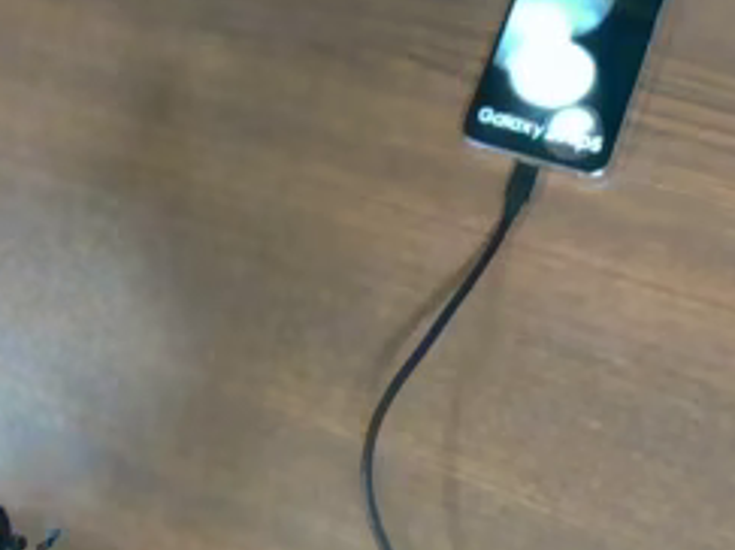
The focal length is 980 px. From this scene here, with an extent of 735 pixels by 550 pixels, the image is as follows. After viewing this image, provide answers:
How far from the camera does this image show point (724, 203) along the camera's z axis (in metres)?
0.417

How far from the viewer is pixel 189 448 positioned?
1.506 ft

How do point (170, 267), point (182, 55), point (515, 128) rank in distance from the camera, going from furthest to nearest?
point (182, 55), point (170, 267), point (515, 128)

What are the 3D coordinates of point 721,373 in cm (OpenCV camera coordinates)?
(14.9, 4.1, 40.1)

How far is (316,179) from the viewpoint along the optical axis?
476mm

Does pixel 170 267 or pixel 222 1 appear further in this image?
pixel 222 1

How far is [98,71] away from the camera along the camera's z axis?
528 millimetres

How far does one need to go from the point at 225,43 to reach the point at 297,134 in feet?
0.226

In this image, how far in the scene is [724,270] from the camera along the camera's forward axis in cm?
41.0

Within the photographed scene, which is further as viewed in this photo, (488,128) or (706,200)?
(488,128)

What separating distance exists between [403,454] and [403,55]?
19.2 cm

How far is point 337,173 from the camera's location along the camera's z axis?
47.4 cm

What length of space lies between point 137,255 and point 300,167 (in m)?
0.090

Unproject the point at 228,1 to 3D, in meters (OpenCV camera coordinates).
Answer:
(-0.072, -0.144, 0.519)

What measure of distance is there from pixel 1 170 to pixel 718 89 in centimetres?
36.1

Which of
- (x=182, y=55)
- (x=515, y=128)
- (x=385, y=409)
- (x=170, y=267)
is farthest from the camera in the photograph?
(x=182, y=55)

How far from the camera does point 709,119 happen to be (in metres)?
0.428

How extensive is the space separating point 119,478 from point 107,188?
0.466 feet

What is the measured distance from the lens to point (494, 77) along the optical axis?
459 millimetres

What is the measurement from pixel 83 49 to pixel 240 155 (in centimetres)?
11.6

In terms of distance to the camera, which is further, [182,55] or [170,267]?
[182,55]

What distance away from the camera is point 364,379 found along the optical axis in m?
0.444

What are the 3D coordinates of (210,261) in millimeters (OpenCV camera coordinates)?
(-73, -7, 481)
